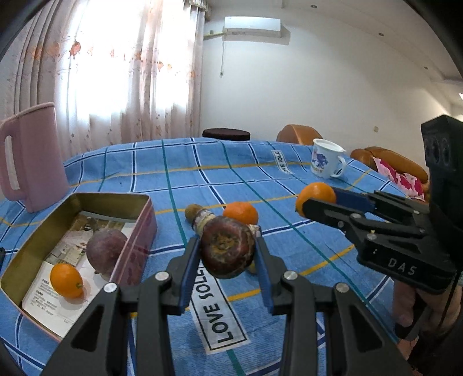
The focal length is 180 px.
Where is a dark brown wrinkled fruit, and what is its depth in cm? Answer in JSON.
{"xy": [227, 249], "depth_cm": 10.5}
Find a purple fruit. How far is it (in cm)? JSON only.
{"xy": [106, 252], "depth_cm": 12.9}
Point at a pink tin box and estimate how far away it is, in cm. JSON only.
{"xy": [139, 254], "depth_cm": 15.9}
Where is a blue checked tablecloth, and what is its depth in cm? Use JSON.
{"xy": [289, 260], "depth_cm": 19.3}
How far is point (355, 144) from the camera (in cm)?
220.9
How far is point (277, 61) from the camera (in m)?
1.880
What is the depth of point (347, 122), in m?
2.098
